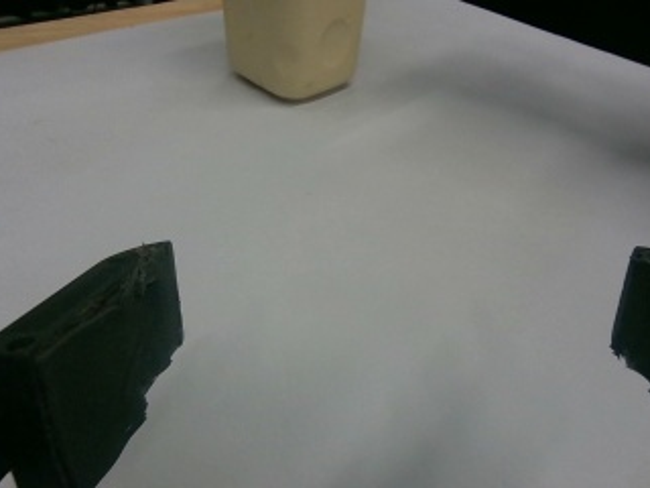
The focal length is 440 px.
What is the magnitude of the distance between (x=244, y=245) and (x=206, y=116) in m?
0.127

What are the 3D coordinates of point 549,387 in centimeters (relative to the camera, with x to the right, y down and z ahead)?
(9.5, 6.0, 17.9)

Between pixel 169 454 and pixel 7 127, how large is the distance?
0.768 ft

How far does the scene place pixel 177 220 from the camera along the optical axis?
0.231 metres

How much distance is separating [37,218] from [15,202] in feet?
0.062

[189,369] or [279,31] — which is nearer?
[189,369]

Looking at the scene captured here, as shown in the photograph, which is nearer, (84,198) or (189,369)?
(189,369)

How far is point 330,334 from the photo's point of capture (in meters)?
0.189

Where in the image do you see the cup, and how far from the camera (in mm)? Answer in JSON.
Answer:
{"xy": [295, 45], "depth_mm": 295}

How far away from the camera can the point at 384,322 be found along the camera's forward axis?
196mm

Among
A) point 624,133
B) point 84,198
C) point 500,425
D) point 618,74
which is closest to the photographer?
point 500,425

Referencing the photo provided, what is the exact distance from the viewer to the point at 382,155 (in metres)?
0.292

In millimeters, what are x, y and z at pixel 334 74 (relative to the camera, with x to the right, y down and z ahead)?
(7, -128, 333)

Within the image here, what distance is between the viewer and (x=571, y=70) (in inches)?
17.34

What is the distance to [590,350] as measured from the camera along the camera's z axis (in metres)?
0.193

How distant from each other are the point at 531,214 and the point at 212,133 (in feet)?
0.685

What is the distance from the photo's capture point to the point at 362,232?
9.31 inches

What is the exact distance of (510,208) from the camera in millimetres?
264
